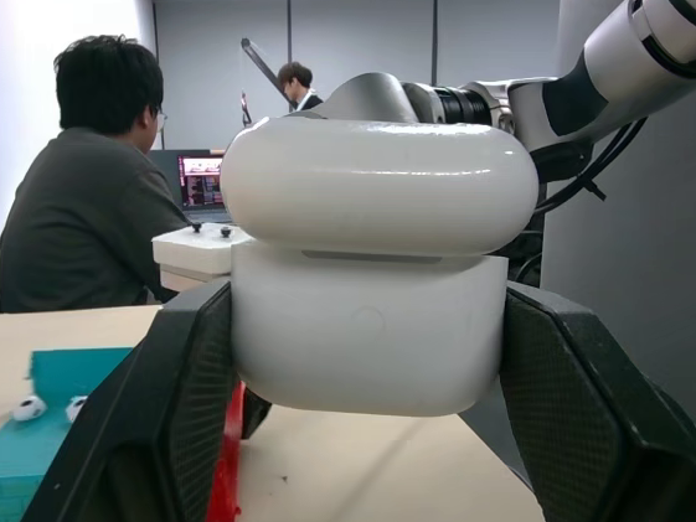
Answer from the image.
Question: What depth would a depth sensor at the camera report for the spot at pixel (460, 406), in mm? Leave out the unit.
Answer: 85

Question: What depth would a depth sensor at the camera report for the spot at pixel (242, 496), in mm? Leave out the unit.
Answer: 268

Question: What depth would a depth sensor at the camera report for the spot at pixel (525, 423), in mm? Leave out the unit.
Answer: 81

